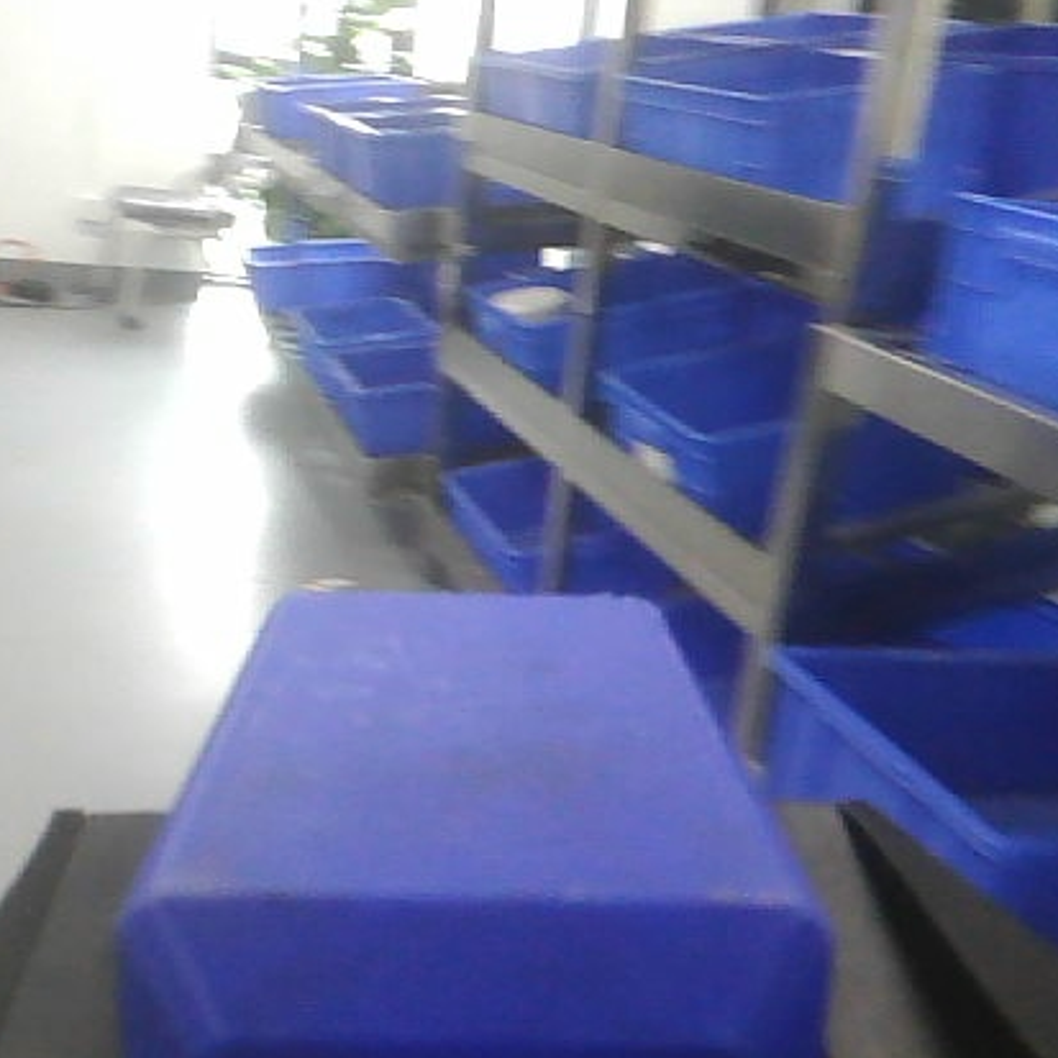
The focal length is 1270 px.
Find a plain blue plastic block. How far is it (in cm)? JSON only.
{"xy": [457, 949], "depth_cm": 7.4}
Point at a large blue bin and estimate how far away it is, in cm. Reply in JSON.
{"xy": [498, 498], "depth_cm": 253.8}
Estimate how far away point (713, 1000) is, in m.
0.072
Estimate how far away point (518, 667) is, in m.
0.104
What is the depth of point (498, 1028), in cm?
7.2
